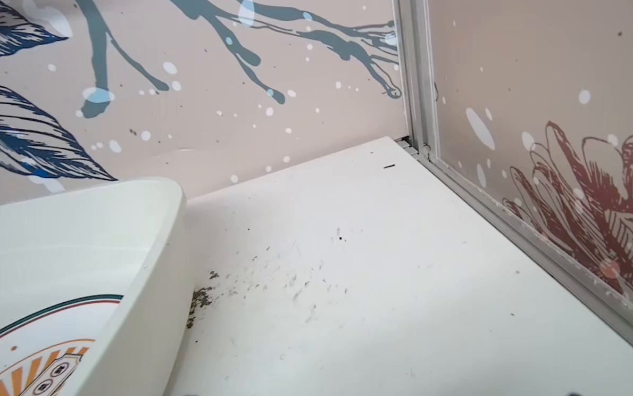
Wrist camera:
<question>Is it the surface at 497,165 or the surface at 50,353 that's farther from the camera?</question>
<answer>The surface at 497,165</answer>
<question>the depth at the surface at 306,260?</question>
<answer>35.0 cm</answer>
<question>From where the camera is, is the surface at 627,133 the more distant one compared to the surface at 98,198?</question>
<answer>No</answer>
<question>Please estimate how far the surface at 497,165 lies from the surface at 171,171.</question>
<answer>42.9 cm</answer>
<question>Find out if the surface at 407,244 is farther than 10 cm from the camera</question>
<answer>Yes</answer>
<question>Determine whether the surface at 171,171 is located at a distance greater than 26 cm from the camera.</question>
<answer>Yes</answer>
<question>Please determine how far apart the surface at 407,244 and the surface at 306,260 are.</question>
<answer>9.8 cm</answer>
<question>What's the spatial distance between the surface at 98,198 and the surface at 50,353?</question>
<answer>13.0 cm</answer>
